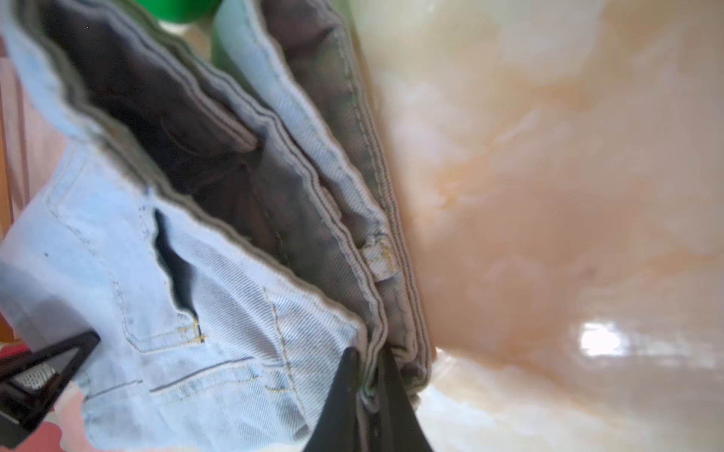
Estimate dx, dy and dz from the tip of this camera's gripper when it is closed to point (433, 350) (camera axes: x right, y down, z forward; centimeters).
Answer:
(2.8, -0.2, 0.7)

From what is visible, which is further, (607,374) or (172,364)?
(172,364)

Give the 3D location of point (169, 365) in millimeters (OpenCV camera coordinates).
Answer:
(-112, 79, 147)

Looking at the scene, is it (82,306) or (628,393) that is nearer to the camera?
(628,393)

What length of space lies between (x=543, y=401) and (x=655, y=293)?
0.153ft

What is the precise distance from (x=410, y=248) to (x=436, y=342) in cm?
3.7

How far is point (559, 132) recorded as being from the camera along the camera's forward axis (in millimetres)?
73

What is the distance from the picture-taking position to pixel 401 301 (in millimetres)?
95

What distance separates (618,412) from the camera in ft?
0.254

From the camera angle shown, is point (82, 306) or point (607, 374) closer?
point (607, 374)

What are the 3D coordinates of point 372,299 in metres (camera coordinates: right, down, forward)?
(0.004, 0.027, 0.094)

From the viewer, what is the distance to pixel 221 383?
132 millimetres

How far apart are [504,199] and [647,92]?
4.0 cm

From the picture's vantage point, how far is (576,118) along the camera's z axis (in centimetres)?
7.0

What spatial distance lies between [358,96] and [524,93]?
5.3 centimetres

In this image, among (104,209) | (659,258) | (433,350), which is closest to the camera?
(659,258)

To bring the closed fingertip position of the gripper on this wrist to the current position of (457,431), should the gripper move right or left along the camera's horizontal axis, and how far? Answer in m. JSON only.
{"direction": "right", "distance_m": 0.038}

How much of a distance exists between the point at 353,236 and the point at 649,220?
0.281 ft

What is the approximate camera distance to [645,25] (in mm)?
62

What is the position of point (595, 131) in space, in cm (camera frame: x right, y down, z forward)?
(6.4, -2.2, 6.9)

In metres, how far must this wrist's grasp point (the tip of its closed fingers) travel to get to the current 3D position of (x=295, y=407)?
0.046

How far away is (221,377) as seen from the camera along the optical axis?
5.19 inches

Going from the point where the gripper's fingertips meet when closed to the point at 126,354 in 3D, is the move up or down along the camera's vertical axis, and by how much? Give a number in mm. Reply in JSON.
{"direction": "down", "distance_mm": 34}

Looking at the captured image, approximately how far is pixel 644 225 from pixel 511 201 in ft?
0.104

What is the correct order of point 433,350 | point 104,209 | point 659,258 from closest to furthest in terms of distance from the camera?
point 659,258
point 433,350
point 104,209

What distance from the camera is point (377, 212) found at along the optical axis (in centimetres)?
9.4

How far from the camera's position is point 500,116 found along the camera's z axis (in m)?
0.078
